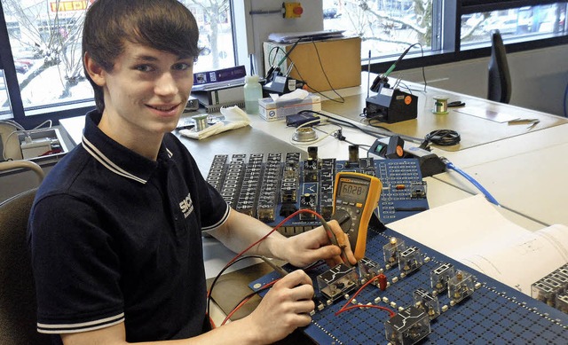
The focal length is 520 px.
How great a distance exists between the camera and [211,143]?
6.63 ft

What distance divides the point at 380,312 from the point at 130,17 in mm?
649

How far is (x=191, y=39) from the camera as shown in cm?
95

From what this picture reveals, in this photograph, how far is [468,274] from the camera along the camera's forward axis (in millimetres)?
896

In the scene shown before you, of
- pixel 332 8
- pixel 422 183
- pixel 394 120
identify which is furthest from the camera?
pixel 332 8

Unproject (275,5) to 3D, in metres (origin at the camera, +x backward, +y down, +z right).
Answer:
(-2.97, -0.95, -0.05)

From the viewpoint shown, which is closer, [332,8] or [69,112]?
[69,112]

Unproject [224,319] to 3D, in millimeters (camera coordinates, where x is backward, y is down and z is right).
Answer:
(-992, 279, -112)

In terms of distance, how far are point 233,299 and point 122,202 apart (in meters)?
0.30

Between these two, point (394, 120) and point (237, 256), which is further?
point (394, 120)

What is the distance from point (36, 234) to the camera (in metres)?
0.80

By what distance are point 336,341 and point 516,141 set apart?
1.33m

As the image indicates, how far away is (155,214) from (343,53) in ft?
6.60

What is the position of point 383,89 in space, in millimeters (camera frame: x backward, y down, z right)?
(-2238, -357, 427)

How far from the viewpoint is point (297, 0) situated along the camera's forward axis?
9.91 feet

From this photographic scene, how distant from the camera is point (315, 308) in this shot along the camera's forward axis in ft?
2.94

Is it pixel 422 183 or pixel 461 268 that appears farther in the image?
pixel 422 183

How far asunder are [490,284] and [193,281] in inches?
22.0

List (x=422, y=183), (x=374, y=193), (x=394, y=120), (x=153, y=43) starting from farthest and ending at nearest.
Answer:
(x=394, y=120) → (x=422, y=183) → (x=374, y=193) → (x=153, y=43)

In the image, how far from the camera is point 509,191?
1.47 metres

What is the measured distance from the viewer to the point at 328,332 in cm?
84

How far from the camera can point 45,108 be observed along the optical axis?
2.82 metres

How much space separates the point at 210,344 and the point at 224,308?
0.49 ft
